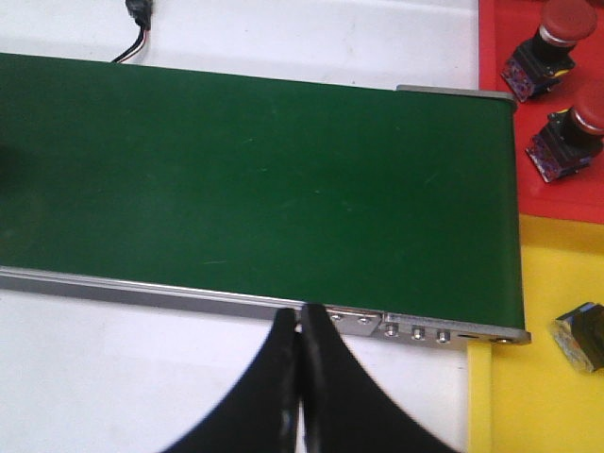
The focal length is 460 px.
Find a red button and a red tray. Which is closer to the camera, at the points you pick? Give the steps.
Red button: at (588, 106), depth ≈ 29.4 cm
Red tray: at (573, 197), depth ≈ 34.8 cm
Comparison: 29.4 < 34.8
Closer to the camera: red button
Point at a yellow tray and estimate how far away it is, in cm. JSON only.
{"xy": [531, 405], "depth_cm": 29.6}
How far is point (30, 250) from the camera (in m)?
0.27
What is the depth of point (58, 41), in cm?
41.8
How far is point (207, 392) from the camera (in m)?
0.31
